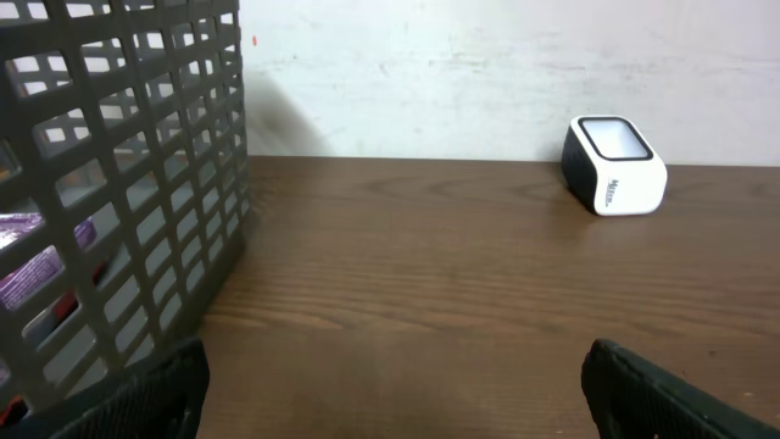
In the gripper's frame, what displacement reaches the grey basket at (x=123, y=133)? left by 14.6 cm, then up by 2.1 cm, then forward by 14.1 cm
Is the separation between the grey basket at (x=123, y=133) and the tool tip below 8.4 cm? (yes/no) no
